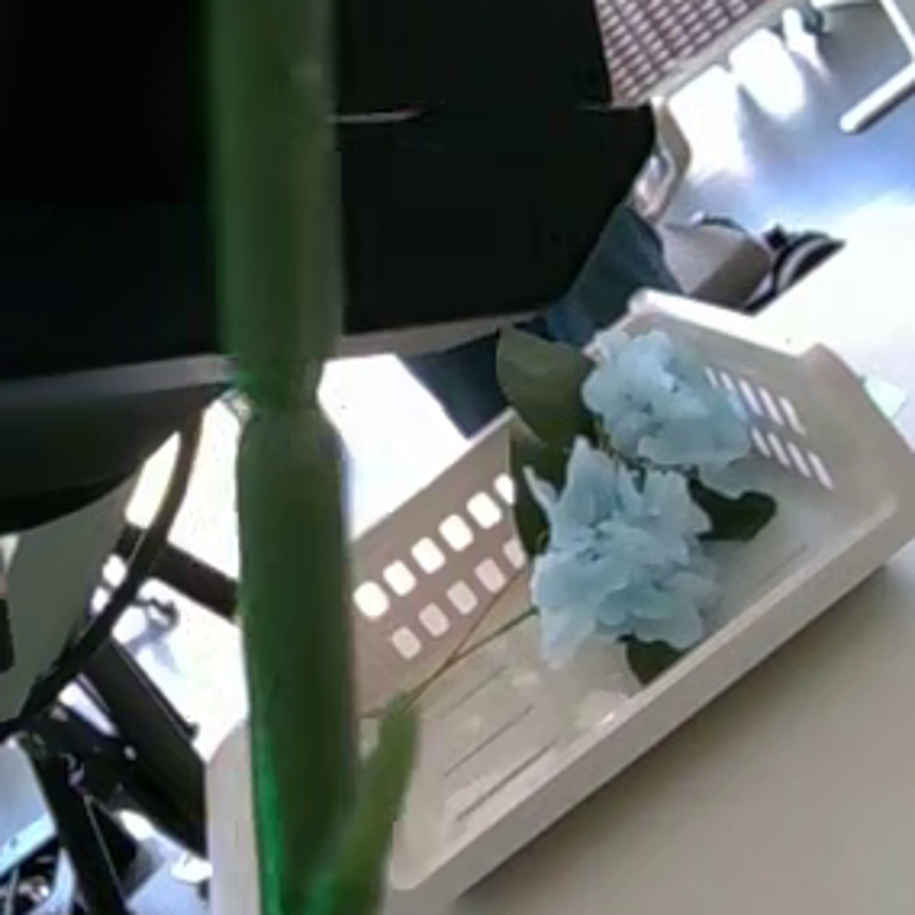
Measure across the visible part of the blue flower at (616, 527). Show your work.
Physical size ≈ 10.7 cm
Opposite edges: (607, 455), (630, 634)
Size in the image = sqrt((630 - 607)^2 + (634 - 455)^2) = 180 px
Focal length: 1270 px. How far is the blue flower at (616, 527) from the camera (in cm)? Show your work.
Distance from the camera = focal length * physical size / size in the image = 1270 * 10.7 / 180 = 75.5 cm
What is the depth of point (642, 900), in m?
0.588
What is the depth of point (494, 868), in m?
0.646
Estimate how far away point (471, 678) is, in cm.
83.2
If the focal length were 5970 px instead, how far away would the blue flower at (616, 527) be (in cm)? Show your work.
Distance from the camera = focal length * physical size / size in the image = 5970 * 10.7 / 180 = 354.9 cm
